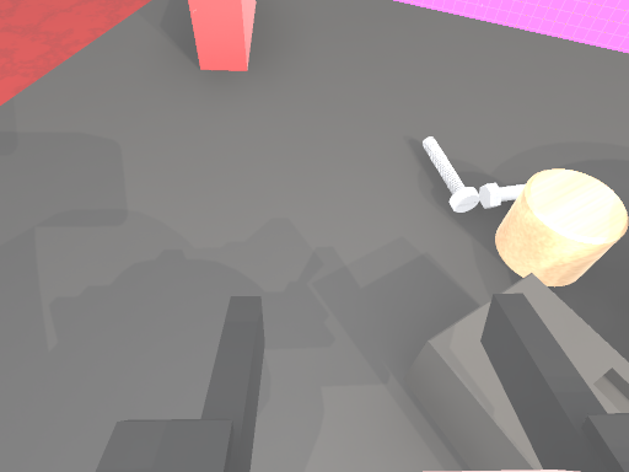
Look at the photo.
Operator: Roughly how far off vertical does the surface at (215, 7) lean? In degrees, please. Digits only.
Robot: 0
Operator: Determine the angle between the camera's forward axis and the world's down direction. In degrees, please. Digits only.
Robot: 37
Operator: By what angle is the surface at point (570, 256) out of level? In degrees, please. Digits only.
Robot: 90
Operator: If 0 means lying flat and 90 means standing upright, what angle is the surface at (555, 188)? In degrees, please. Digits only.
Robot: 0
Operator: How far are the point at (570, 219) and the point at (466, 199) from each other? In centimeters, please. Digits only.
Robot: 3.9
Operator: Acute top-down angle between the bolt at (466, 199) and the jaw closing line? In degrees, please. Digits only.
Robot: 76
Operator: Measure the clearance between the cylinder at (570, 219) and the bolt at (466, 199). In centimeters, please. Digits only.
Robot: 1.2
